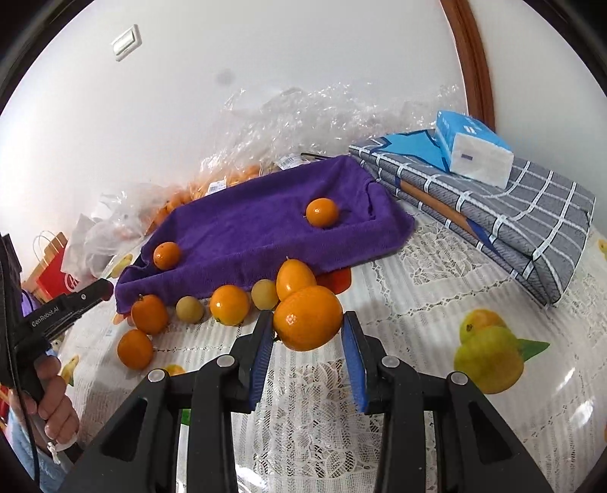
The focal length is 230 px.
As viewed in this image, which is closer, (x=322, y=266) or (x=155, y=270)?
(x=322, y=266)

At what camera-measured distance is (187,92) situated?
0.39 metres

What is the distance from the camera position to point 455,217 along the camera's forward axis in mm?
186

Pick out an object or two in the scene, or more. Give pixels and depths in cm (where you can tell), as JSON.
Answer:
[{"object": "folded grey checked cloth", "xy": [512, 212]}, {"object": "tray", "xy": [258, 224], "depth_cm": 30.4}, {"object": "blue tissue pack", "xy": [474, 150], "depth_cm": 20.4}, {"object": "large orange", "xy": [307, 317], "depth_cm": 10.5}]

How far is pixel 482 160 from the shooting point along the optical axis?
0.676 ft

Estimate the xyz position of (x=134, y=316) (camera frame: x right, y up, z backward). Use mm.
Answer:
(-176, -59, -183)

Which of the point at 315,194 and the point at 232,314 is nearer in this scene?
the point at 232,314

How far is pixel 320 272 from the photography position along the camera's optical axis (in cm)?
20.3

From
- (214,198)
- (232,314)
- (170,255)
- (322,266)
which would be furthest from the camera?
(214,198)

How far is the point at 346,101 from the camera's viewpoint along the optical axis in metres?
0.40

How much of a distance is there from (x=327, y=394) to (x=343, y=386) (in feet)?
0.04

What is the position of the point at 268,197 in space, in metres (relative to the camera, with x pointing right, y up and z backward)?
(-0.063, 0.096, -0.361)

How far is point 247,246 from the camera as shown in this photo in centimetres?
27.0

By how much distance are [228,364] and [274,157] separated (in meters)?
0.41

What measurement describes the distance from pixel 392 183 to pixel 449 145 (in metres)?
0.10

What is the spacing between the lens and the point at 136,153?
0.46 meters

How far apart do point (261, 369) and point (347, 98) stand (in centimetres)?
50.4

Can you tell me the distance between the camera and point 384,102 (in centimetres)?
41.5
